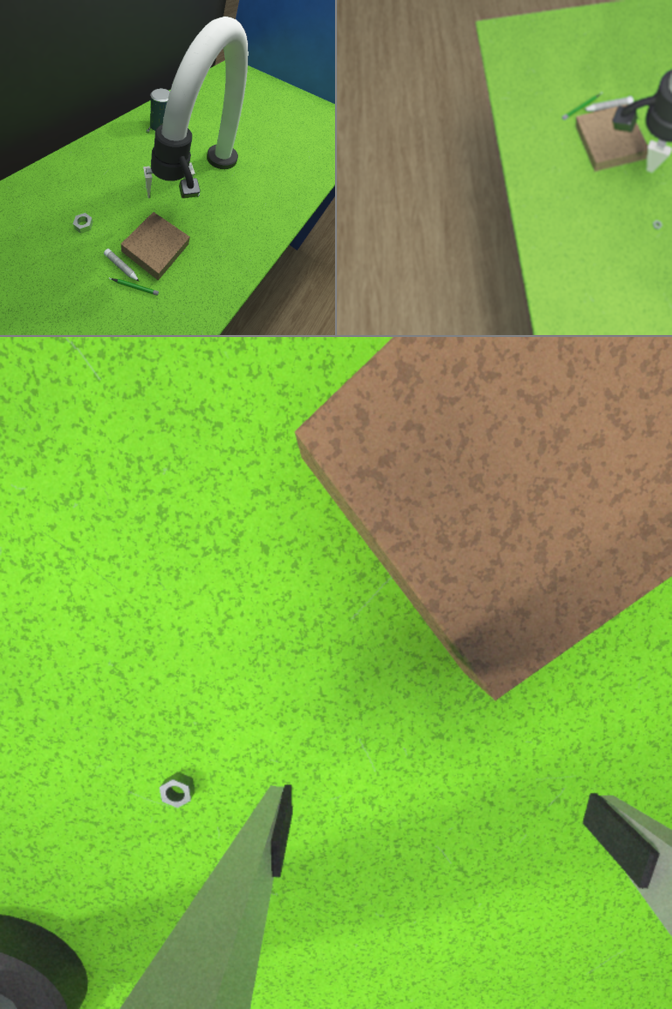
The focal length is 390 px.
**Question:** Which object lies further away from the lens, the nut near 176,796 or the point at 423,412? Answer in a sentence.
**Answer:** The nut near 176,796 is the farther one.

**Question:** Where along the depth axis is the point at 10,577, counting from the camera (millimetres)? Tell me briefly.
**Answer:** 150 millimetres, roughly.

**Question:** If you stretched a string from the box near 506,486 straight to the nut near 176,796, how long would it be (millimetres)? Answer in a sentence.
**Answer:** That's roughly 179 millimetres.

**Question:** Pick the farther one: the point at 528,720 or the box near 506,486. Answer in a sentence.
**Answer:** The point at 528,720, it's more distant.

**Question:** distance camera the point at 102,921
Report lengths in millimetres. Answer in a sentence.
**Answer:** It's 204 millimetres away.

